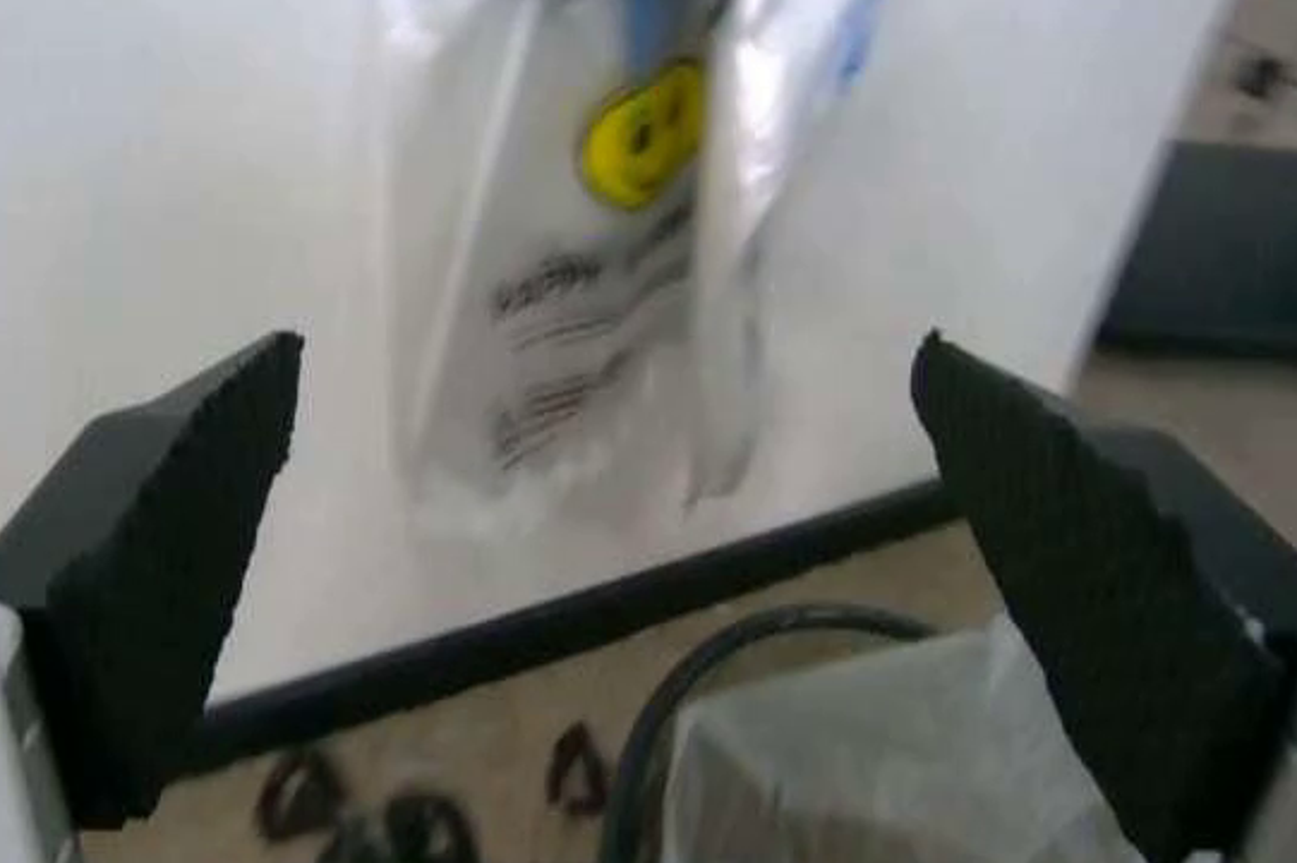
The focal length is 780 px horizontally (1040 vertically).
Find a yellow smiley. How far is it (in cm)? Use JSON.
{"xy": [643, 137], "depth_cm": 42.5}
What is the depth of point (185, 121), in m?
0.381
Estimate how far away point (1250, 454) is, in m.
0.866
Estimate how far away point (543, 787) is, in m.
0.576
